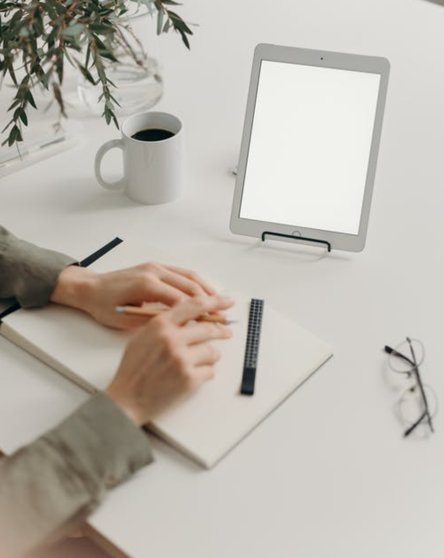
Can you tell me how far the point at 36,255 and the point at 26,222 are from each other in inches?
6.3

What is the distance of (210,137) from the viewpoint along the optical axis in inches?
53.7

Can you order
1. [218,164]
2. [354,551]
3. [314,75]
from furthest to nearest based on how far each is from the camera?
[218,164]
[314,75]
[354,551]

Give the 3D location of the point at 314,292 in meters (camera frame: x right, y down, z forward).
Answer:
(0.14, 0.02, 1.07)

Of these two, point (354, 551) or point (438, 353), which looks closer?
point (354, 551)

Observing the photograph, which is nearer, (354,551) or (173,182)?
(354,551)

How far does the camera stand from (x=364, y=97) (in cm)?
109

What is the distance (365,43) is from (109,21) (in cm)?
73

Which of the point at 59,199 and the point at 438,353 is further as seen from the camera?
the point at 59,199

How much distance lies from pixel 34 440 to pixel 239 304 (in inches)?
13.5

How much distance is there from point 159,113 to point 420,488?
72 centimetres

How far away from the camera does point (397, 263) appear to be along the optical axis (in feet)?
3.67

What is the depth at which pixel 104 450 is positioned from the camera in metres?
0.79

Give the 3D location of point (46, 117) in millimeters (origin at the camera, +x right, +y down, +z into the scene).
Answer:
(-340, -311, 1374)

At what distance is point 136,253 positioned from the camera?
1.09 m

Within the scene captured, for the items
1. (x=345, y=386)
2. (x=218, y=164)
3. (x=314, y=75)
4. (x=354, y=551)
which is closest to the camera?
(x=354, y=551)

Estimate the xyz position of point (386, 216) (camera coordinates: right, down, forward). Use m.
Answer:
(0.28, -0.10, 1.20)

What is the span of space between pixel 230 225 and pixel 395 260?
267 millimetres

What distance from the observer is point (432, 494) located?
2.72 feet

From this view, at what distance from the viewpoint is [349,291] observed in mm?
1070

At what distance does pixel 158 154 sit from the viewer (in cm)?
116

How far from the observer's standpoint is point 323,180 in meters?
1.11

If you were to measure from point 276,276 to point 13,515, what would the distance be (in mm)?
518
